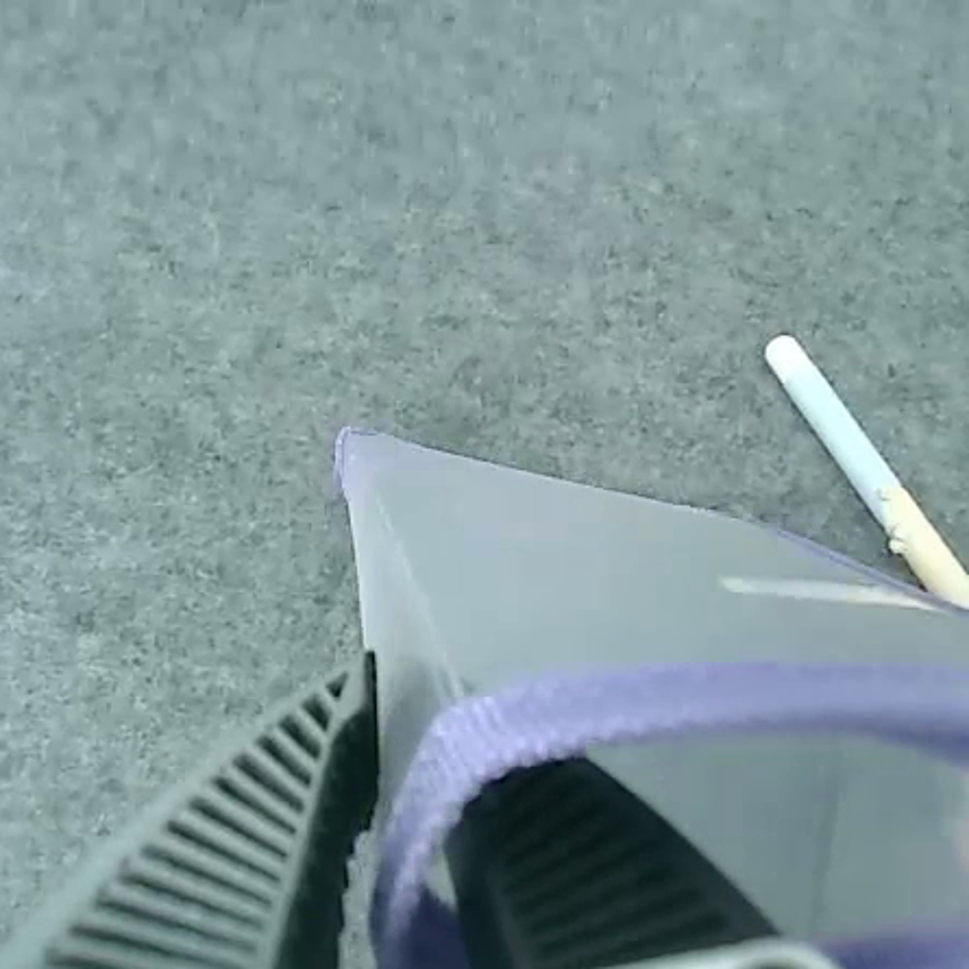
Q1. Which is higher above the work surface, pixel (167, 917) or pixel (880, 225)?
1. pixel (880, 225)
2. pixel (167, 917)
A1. 2

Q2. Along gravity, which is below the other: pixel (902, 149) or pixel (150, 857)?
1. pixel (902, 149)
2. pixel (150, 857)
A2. 1

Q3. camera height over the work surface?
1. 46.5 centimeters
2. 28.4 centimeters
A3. 2

